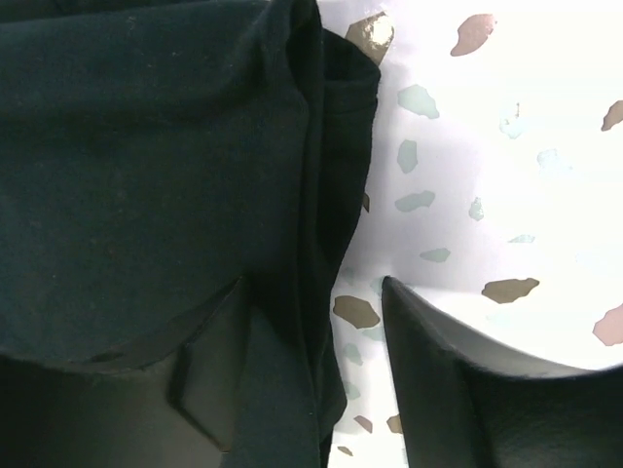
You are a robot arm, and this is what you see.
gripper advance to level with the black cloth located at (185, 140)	2 centimetres
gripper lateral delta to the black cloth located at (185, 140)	4 centimetres to the left
